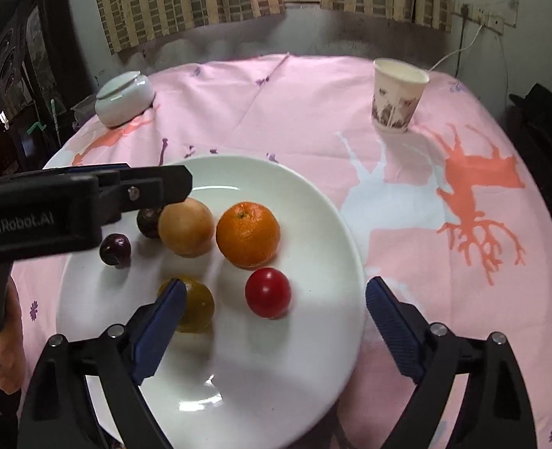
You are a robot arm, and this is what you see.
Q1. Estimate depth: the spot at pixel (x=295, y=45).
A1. around 785 mm

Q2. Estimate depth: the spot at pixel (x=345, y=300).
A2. around 140 mm

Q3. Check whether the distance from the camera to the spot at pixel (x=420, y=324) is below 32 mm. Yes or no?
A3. no

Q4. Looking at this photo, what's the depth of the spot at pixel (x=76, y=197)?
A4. around 47 mm

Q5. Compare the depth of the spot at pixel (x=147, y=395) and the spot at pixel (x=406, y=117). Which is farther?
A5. the spot at pixel (x=406, y=117)

